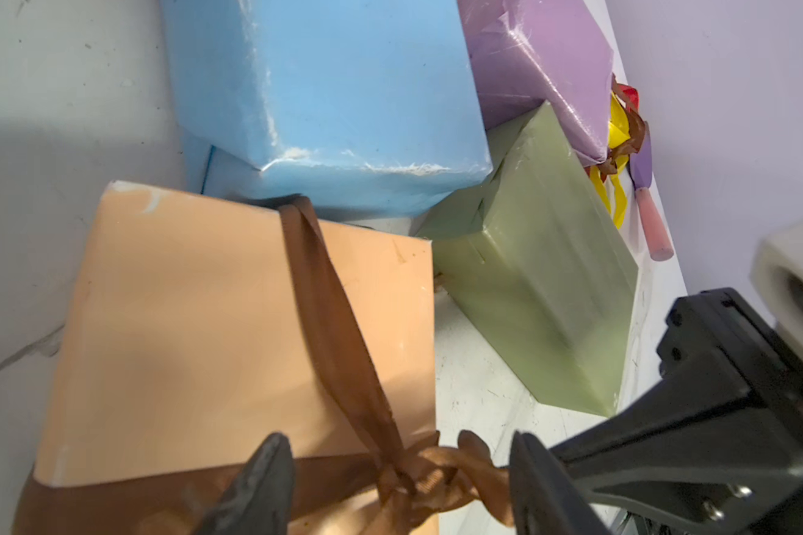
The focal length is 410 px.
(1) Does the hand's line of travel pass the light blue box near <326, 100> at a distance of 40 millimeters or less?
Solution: No
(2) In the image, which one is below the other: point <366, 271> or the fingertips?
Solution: The fingertips
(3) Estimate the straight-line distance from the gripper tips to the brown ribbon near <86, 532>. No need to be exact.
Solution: 8 centimeters
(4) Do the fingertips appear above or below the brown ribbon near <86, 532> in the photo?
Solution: Above
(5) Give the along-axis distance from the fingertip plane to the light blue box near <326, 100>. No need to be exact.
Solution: 10 centimeters
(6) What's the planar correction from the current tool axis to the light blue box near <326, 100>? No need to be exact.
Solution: Left 3 centimeters and up 6 centimeters
